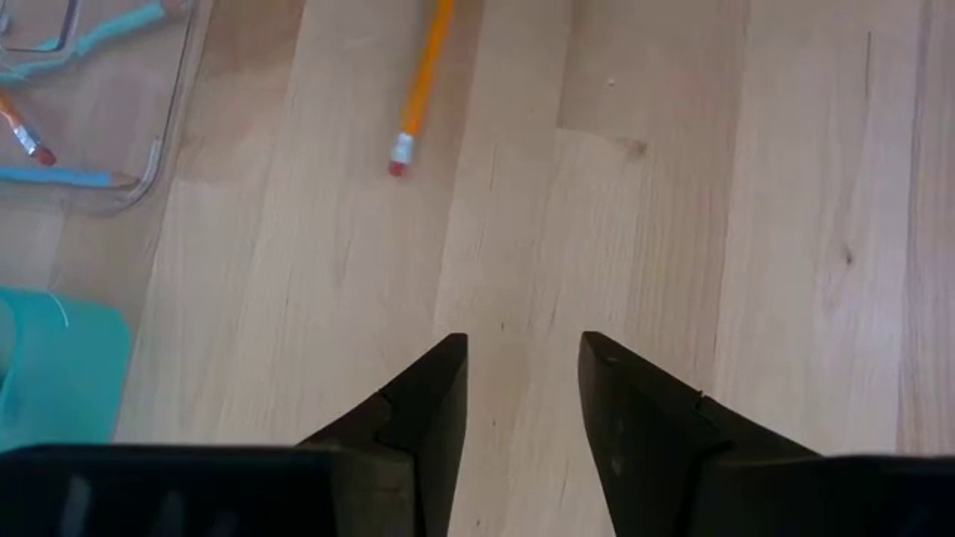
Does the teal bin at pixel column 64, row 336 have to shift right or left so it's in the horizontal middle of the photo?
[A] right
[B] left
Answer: [A] right
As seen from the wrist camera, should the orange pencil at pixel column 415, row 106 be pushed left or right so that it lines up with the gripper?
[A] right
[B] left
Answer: [A] right
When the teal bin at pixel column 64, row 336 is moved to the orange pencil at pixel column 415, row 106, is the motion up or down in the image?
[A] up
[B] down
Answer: [A] up
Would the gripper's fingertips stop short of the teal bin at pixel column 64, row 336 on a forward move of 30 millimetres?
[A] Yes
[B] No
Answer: [A] Yes
